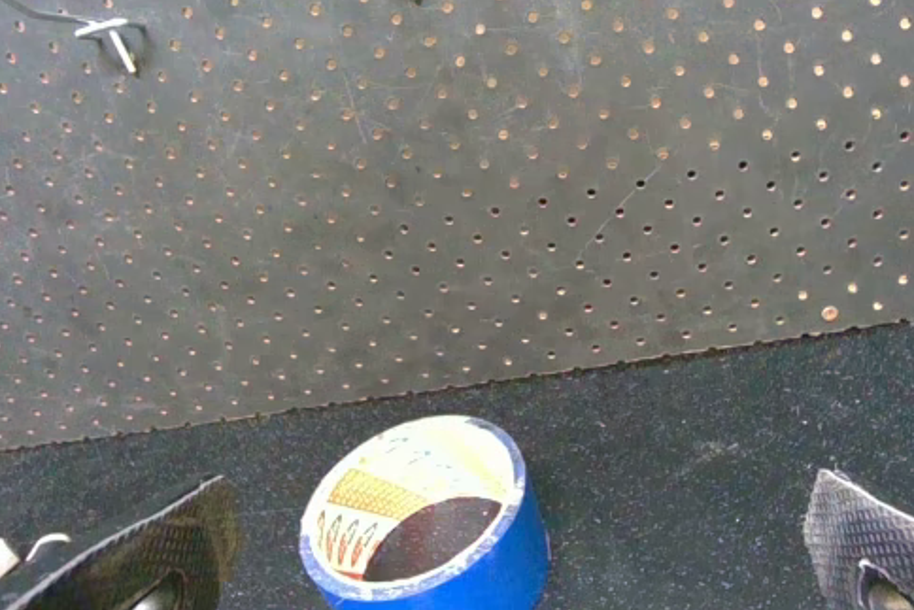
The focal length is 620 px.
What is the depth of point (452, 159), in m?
0.322
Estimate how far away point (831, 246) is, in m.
0.316
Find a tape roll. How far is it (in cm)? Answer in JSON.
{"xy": [422, 541], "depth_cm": 28.5}
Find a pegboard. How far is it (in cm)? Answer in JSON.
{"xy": [644, 153], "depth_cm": 30.8}
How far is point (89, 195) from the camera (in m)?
0.355
